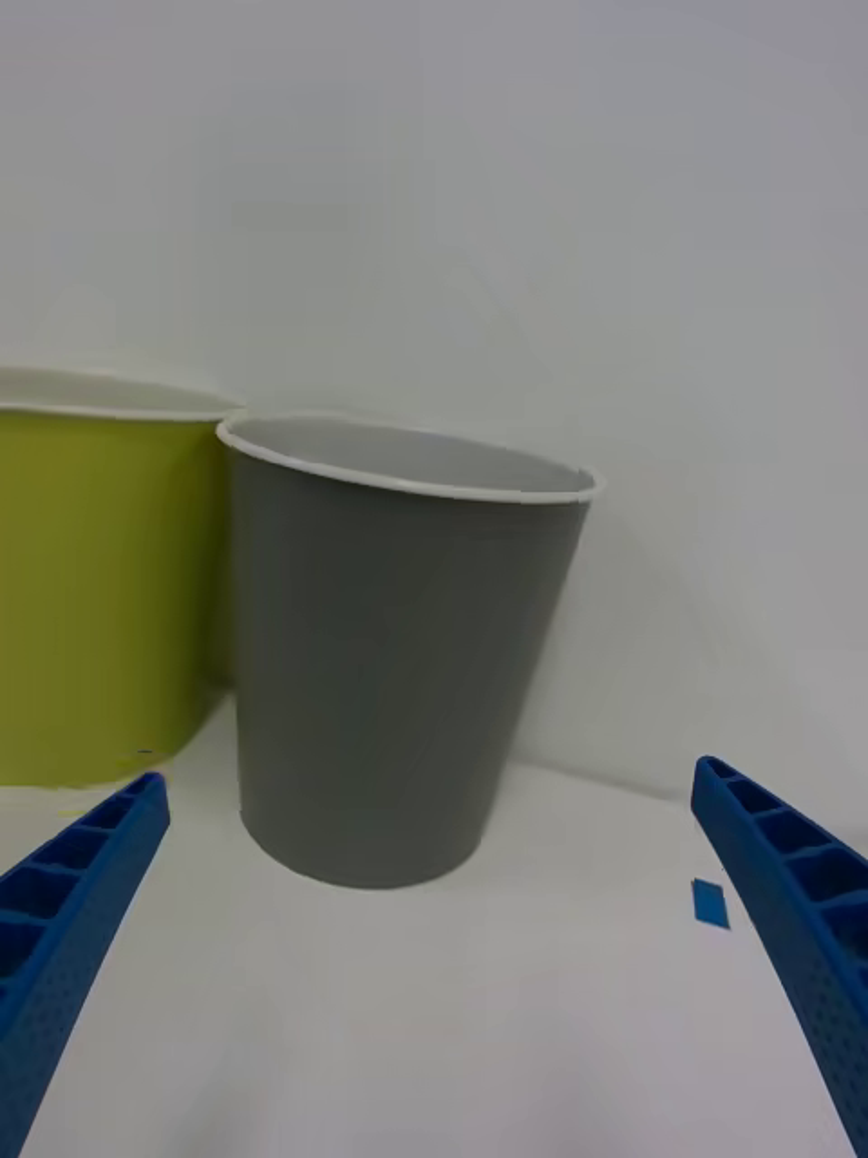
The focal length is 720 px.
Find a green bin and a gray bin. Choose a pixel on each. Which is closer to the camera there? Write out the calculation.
Green bin: pixel (91, 596), depth ≈ 38.6 cm
Gray bin: pixel (391, 670), depth ≈ 33.6 cm
Depths: 33.6 < 38.6
Closer to the camera: gray bin
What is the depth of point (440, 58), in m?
0.418
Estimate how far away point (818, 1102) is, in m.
0.312
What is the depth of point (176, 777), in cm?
46.1
